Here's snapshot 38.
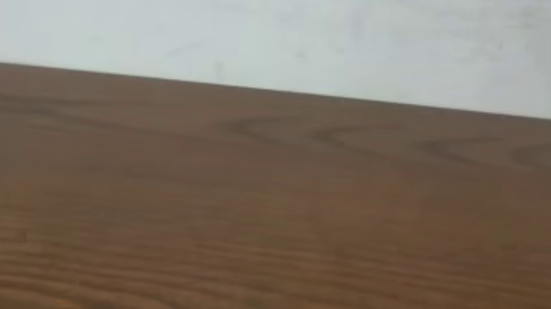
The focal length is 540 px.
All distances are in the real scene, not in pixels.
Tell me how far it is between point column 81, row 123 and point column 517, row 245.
15.6 in
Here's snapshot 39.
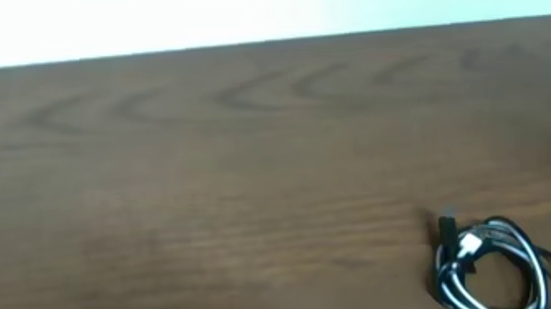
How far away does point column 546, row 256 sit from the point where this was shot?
19.4 in
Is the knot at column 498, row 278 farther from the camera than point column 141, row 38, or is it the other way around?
Point column 141, row 38
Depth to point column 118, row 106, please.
23.1 in
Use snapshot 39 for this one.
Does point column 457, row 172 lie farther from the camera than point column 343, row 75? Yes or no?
No
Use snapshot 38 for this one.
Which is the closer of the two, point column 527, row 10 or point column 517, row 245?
Point column 517, row 245
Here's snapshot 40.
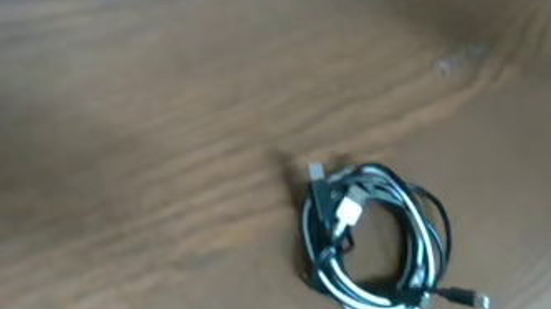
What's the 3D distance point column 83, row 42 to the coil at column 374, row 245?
10.1 in
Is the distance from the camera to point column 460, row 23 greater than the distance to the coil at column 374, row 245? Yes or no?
Yes
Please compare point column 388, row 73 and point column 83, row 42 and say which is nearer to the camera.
Point column 83, row 42
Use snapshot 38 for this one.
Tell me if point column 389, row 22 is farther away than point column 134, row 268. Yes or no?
Yes
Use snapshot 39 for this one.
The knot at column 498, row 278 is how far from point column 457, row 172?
5.2 in
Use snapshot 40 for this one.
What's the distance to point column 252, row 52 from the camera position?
17.0 in
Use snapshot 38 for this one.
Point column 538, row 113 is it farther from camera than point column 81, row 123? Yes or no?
Yes
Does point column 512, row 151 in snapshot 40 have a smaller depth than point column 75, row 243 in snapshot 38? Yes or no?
No
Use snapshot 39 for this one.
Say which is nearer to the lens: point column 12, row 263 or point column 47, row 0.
Point column 12, row 263
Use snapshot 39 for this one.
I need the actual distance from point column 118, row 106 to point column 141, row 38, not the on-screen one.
4.1 in
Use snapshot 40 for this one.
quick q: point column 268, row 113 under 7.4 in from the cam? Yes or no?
No
